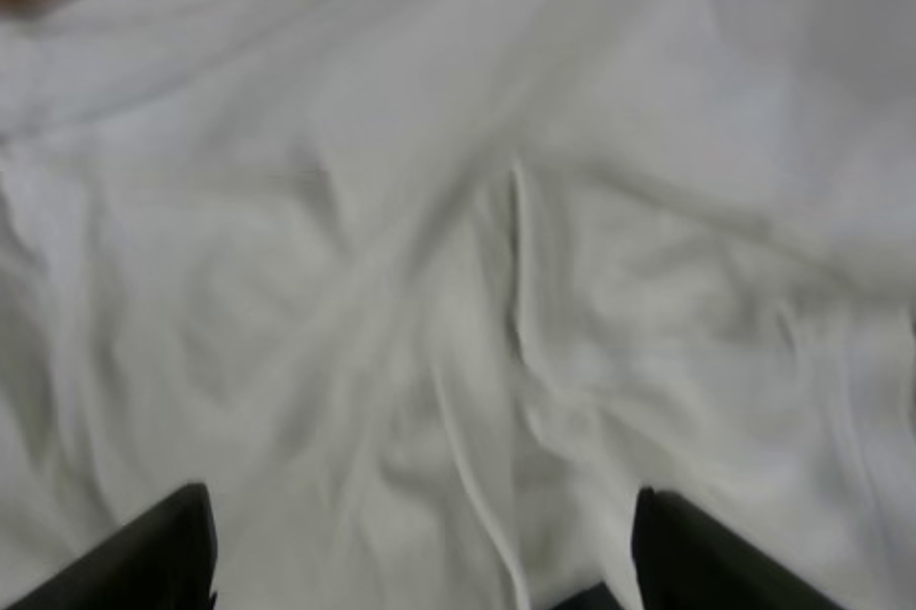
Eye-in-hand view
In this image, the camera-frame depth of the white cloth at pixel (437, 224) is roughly 0.229 meters.
